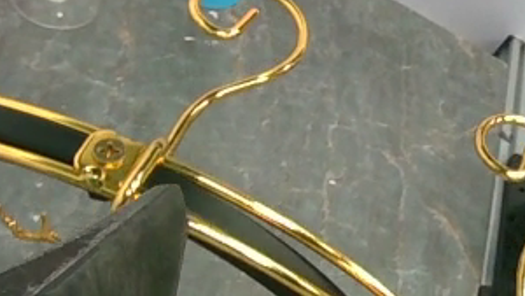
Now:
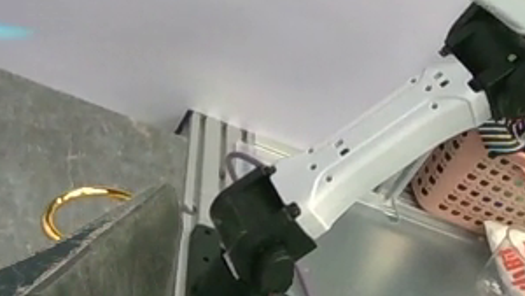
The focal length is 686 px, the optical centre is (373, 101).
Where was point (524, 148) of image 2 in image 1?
out of view
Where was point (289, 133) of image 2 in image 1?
out of view
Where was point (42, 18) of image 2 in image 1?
out of view
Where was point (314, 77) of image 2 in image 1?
out of view
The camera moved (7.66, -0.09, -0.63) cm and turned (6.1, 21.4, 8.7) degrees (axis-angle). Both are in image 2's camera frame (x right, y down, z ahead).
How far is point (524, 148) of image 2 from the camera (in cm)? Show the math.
Match in image 1: out of view, so can't triangulate
Estimated depth ≈ 96.6 cm
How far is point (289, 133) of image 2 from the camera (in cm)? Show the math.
Match in image 1: out of view, so can't triangulate
Estimated depth ≈ 94.8 cm
